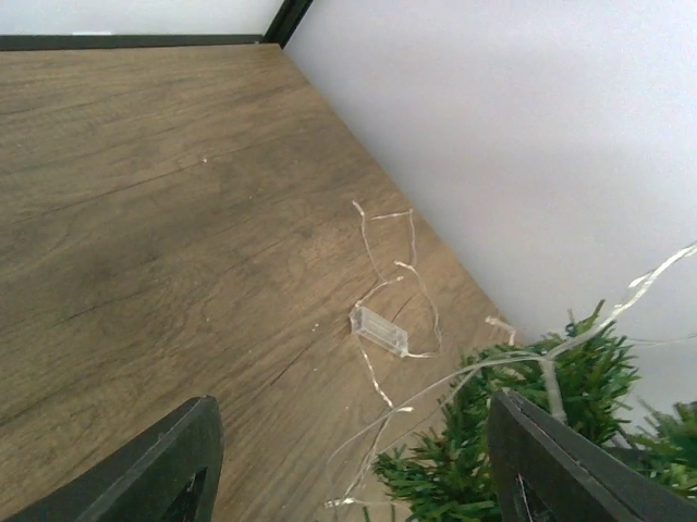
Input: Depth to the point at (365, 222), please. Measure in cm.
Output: Somewhere near 60.8 centimetres.
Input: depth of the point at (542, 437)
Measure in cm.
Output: That's 7.1 centimetres.
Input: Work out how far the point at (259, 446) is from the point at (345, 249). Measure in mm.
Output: About 269 millimetres apart.
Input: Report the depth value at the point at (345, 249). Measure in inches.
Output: Depth: 21.7 inches.
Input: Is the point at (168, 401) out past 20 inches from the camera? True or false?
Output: false
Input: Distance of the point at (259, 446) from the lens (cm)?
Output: 35.7 centimetres or so.
